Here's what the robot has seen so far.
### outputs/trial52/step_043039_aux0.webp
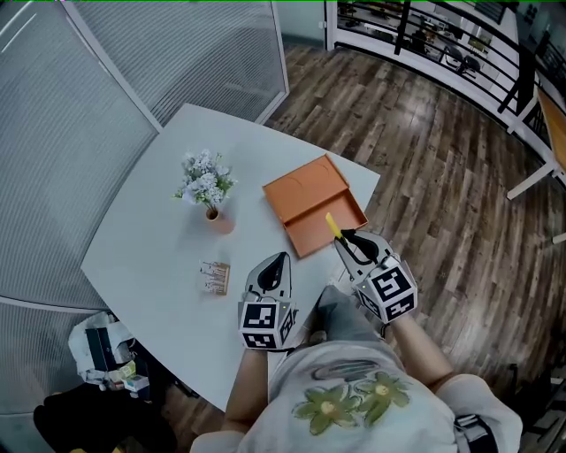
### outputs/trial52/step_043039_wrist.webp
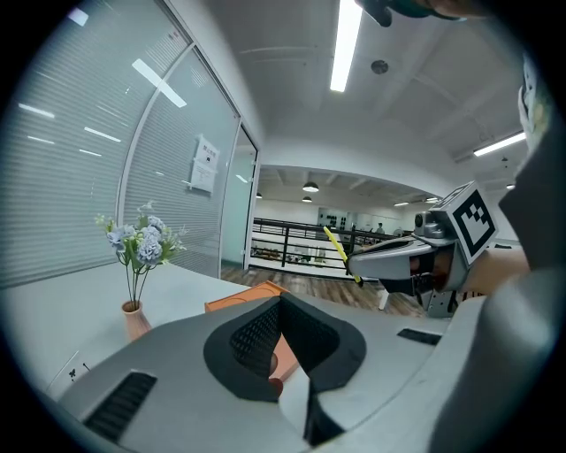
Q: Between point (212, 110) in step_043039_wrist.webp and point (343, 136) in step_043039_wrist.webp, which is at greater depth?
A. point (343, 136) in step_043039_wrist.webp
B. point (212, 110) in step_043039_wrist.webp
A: A
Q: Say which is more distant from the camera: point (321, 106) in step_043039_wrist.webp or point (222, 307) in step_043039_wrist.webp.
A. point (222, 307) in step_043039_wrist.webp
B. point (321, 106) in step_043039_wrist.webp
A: B
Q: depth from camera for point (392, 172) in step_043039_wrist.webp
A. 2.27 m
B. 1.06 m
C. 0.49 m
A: A
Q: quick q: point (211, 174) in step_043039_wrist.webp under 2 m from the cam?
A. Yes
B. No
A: A
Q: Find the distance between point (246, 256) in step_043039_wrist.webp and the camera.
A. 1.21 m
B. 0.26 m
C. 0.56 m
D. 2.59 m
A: D
